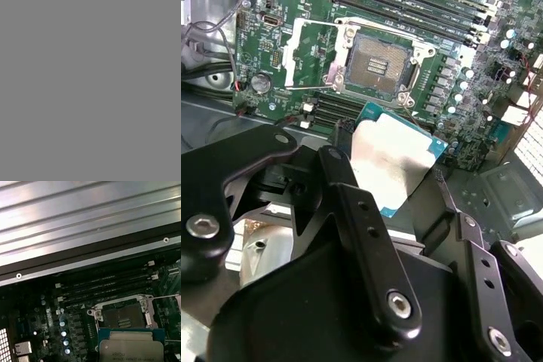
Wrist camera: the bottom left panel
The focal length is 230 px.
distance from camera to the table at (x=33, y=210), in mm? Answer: 309 mm
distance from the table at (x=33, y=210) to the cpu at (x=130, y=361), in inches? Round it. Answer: 9 in
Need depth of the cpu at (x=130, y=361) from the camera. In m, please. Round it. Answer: 0.15 m
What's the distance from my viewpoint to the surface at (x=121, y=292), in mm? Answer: 342 mm
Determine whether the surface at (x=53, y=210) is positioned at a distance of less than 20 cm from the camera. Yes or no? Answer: No
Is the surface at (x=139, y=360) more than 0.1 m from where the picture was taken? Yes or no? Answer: Yes
